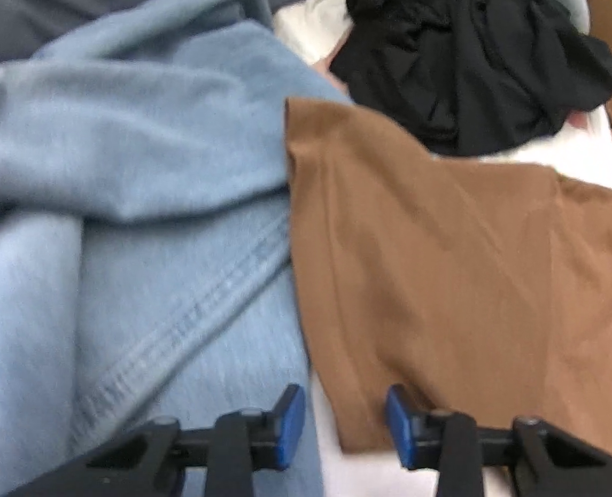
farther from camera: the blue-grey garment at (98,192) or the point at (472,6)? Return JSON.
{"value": "point at (472,6)"}
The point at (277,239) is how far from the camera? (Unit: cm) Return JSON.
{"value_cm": 19.9}
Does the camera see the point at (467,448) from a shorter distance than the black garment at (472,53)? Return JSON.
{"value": true}
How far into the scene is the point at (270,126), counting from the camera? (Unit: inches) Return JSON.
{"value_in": 8.8}
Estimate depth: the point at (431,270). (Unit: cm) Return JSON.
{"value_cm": 18.6}
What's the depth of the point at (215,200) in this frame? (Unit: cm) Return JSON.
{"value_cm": 19.2}
